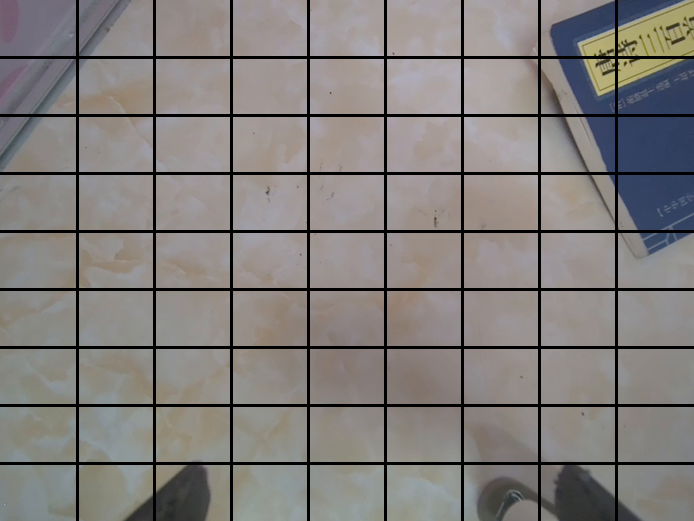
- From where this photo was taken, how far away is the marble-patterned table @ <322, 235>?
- 20.2 cm
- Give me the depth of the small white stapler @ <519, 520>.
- 13.2 cm
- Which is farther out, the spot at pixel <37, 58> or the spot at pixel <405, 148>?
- the spot at pixel <37, 58>
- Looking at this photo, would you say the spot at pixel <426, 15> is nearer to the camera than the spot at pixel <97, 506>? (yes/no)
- no
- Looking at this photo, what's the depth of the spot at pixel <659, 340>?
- 17.5 cm
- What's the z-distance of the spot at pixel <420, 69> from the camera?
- 22.8 cm
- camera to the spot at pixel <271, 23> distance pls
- 24.3 cm
